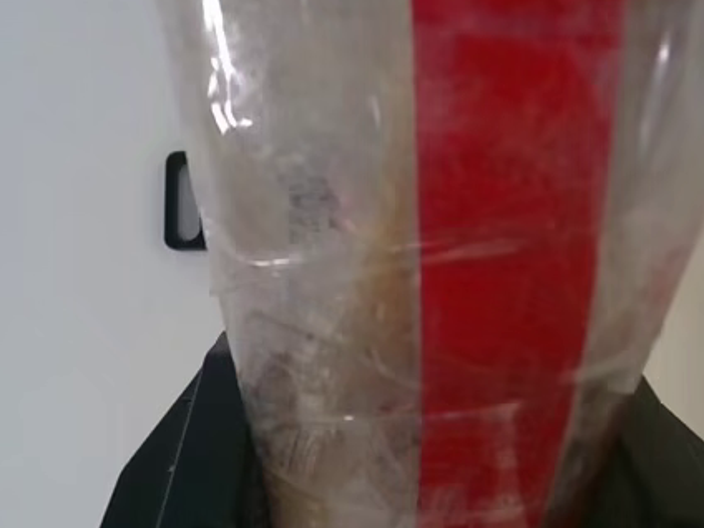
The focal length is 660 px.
**Question:** Quick check: how far is the spot at pixel (226,457) from the spot at pixel (248,445) in cm?
**Answer:** 0.3 centimetres

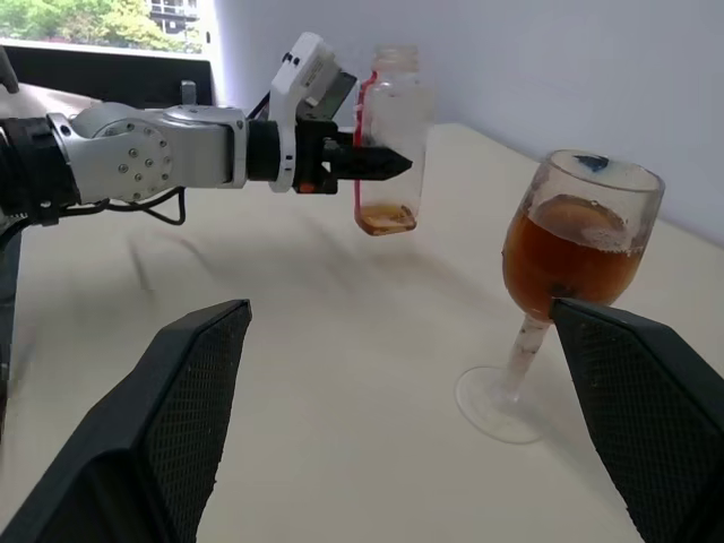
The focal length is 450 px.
**Question:** Quick check: how far is the spot at pixel (587,384) from the spot at pixel (144,232) in cm?
**Answer:** 43.0 centimetres

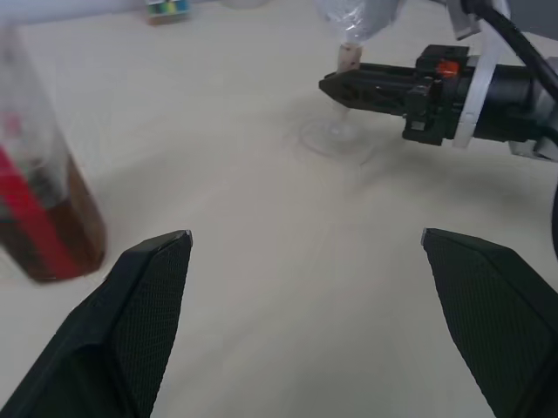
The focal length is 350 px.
**Question:** Quick check: how far is the spot at pixel (308,141) from the spot at pixel (17,239) in cm?
**Answer:** 23.0 centimetres

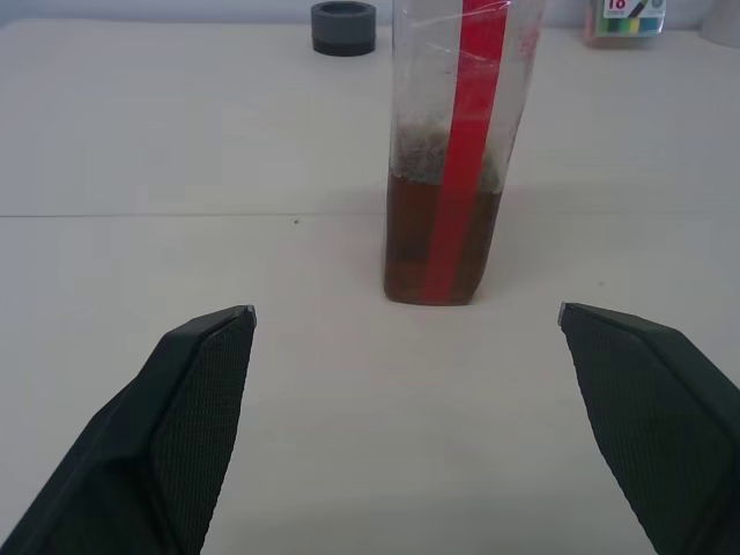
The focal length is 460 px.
**Question:** Quick check: how far is the spot at pixel (458,328) from the spot at pixel (446,254) in cm?
**Answer:** 3.1 centimetres

